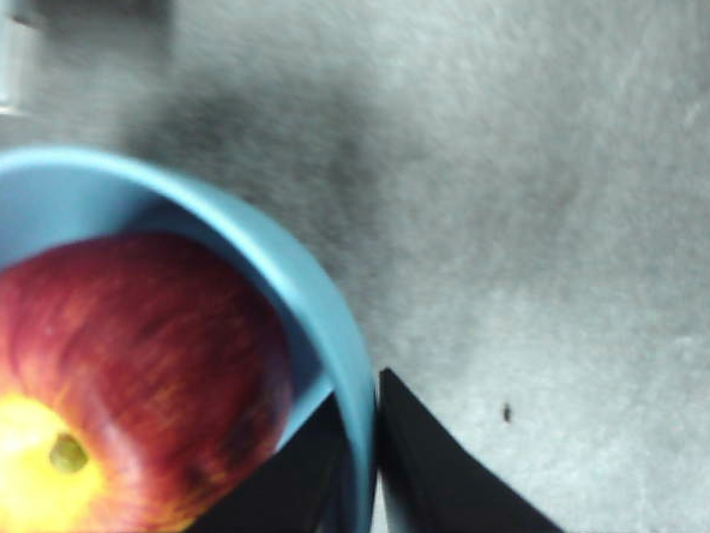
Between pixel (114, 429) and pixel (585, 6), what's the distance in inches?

5.4

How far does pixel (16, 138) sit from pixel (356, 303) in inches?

4.7

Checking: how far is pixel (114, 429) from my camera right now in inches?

3.6

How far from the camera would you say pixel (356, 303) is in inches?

6.1

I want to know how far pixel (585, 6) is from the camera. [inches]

5.1

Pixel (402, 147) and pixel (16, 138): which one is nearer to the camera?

pixel (402, 147)

